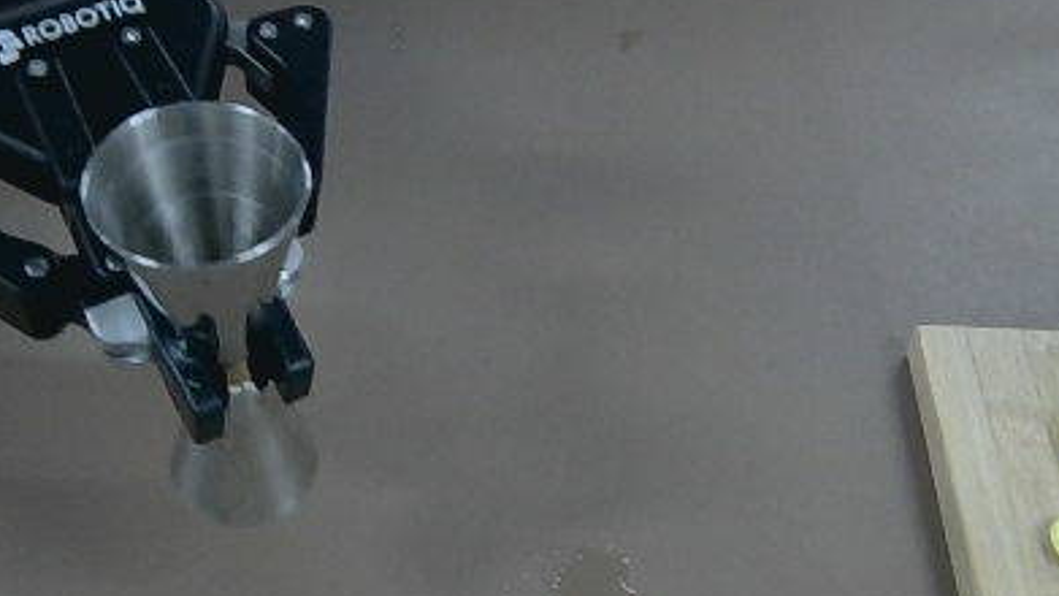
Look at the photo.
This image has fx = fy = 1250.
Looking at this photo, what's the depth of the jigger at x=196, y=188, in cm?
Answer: About 29.0 centimetres from the camera.
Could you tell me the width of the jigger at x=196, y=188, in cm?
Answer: That'd be about 4.9 centimetres.
